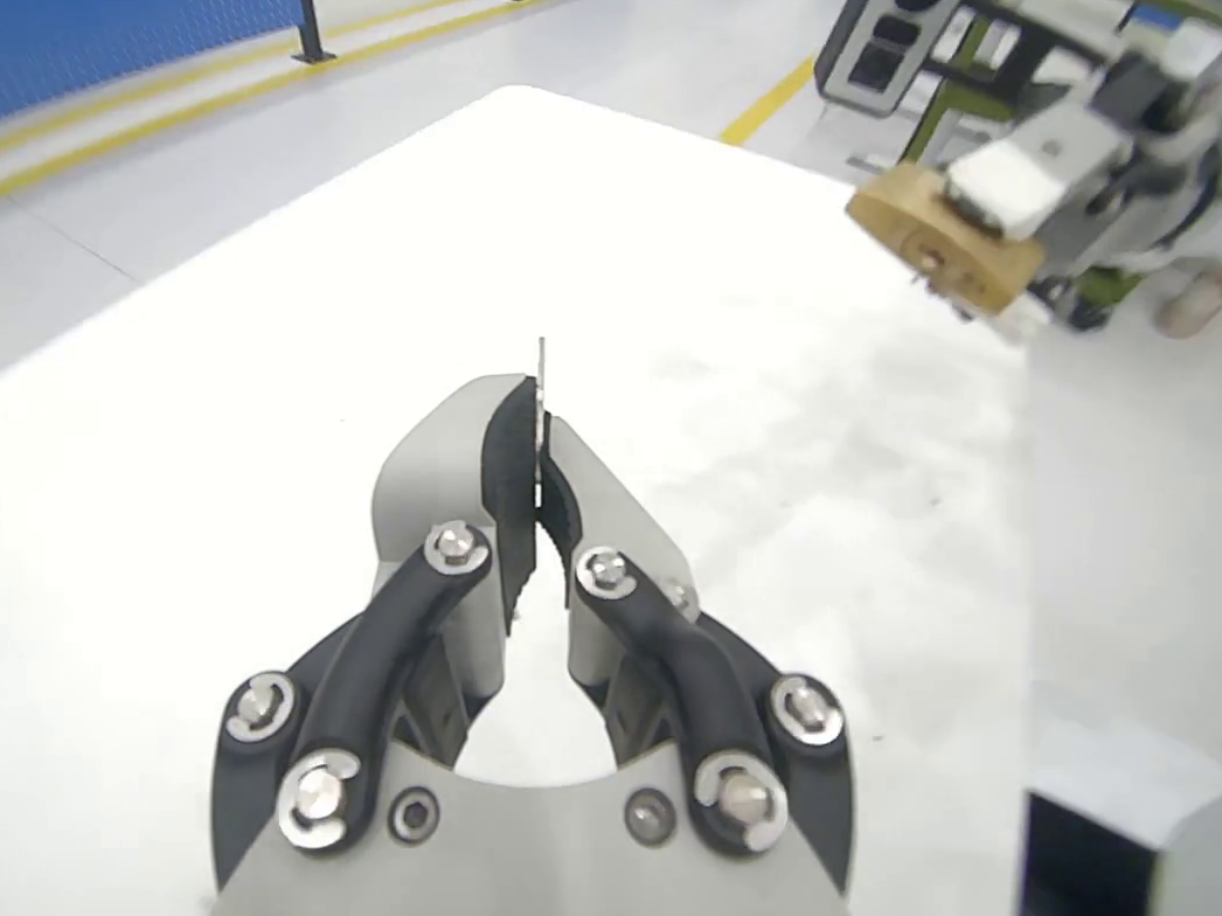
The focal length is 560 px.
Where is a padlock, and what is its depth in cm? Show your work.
Pixel: (944, 234)
Edge pixels: (867, 182), (1021, 293)
Size in the image = √((1021 − 867)² + (293 − 182)²) = 190 px
True size ≈ 4.5 cm
Distance from the camera = focal length × true size / size in the image = 560 × 4.5 / 190 = 13.3 cm
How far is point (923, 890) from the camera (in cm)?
20.7
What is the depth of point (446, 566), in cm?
8.9
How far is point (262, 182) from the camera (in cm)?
161.4
